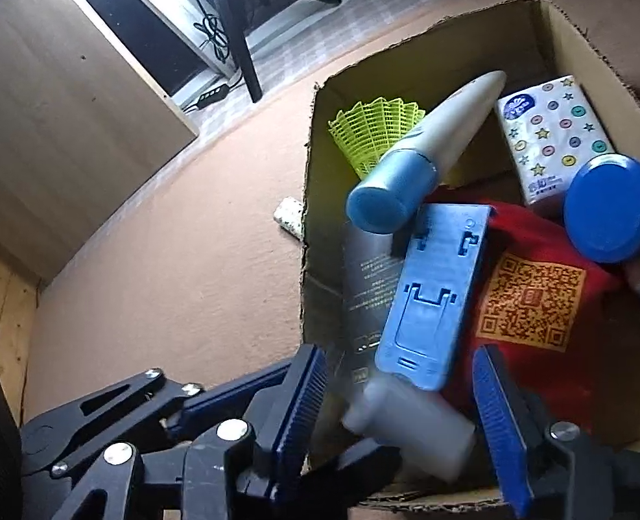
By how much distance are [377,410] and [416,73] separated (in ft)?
0.702

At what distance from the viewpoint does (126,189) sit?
58.0cm

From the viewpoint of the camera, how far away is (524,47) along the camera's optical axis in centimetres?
21.2

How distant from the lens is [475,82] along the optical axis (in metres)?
0.209

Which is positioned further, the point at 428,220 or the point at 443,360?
the point at 428,220

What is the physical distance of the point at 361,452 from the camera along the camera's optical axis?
0.084m

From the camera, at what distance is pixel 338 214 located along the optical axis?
22.9 centimetres

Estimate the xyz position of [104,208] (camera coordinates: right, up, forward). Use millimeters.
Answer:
(-370, 82, 606)

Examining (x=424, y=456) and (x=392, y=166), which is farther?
(x=392, y=166)

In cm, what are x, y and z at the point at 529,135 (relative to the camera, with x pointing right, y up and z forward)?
(10.6, 6.5, 17.8)

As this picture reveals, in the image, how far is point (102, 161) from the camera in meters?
0.541

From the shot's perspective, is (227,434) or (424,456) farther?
(424,456)

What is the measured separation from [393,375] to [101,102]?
1.773 feet

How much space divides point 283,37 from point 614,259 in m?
0.556

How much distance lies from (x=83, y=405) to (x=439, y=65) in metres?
0.272

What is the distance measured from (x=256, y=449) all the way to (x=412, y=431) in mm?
78

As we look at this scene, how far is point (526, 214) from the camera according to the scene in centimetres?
16.0

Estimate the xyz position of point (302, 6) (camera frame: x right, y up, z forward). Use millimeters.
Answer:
(-44, 385, 527)

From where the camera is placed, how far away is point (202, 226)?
40.5 cm

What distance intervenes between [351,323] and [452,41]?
0.188 metres

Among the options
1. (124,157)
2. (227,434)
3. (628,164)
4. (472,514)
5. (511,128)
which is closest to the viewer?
(227,434)

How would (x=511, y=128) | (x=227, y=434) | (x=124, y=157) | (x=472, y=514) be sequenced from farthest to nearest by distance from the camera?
(x=124, y=157)
(x=511, y=128)
(x=472, y=514)
(x=227, y=434)

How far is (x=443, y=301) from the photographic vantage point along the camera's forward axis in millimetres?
147
